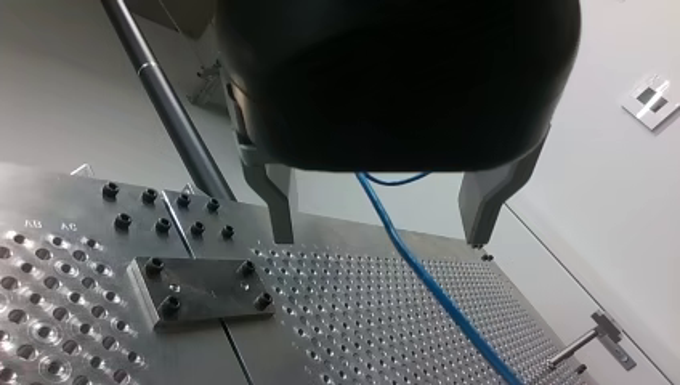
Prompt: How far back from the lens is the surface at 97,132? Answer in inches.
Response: 61.8

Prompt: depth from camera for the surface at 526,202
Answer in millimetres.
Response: 1415

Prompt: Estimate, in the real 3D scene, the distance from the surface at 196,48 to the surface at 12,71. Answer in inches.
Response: 45.4

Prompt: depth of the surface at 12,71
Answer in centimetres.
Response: 148.8

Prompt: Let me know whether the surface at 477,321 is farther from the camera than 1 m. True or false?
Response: False.

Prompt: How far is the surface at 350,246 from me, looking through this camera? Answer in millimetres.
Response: 548

